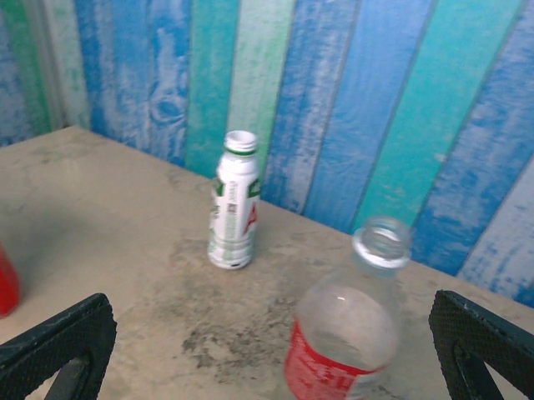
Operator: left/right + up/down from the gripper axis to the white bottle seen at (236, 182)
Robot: 4.3 centimetres to the left, 9.6 centimetres down
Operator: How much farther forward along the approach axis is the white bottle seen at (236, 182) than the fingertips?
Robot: 29.4 centimetres
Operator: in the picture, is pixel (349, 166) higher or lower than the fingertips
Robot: higher
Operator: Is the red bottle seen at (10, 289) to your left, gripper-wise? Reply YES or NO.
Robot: YES
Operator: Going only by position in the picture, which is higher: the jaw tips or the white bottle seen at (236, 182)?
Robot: the white bottle seen at (236, 182)
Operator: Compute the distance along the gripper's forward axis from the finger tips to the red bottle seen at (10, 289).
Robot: 20.3 centimetres
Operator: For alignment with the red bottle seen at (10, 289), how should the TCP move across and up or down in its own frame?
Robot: 29.6 centimetres to the left, 18.9 centimetres down
